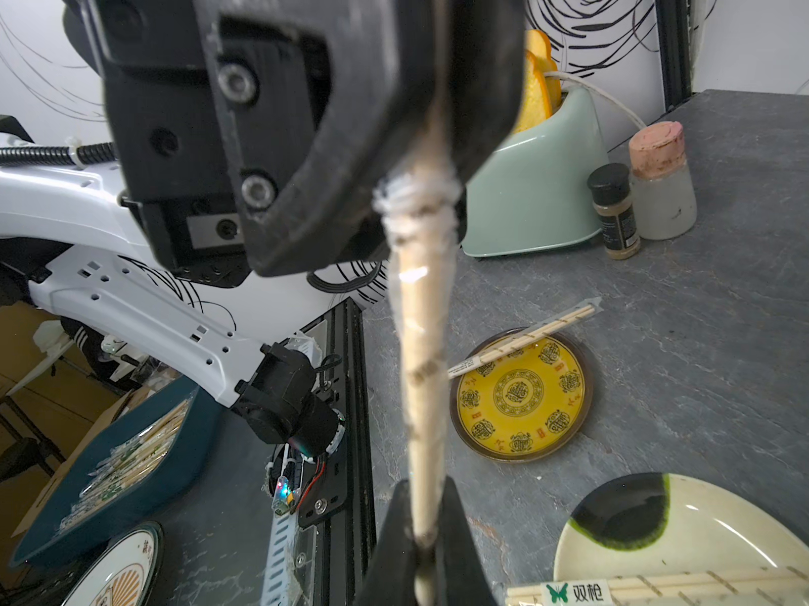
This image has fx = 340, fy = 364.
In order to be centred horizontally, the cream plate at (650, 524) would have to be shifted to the left.
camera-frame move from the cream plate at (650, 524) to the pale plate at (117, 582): 585 millimetres to the left, 216 millimetres down and 230 millimetres forward
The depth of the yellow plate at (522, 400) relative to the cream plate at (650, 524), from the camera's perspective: farther.
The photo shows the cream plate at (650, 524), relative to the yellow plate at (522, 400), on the right.
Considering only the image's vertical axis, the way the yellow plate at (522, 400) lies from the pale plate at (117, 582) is up.
